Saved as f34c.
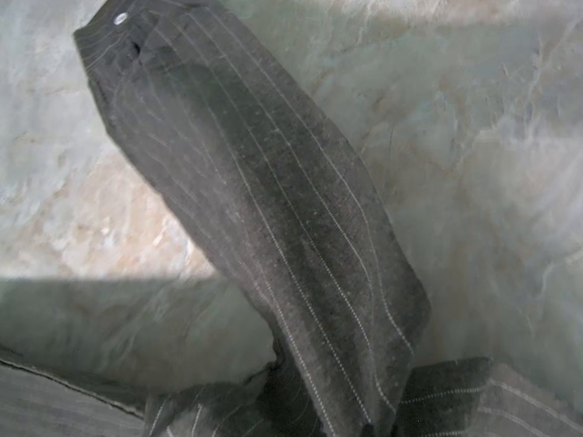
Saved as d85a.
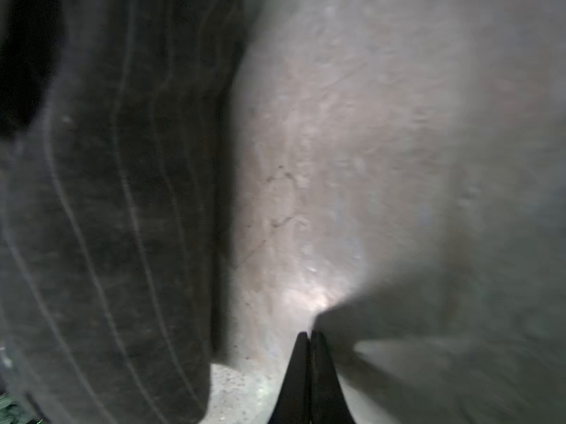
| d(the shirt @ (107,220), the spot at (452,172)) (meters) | 0.098 |
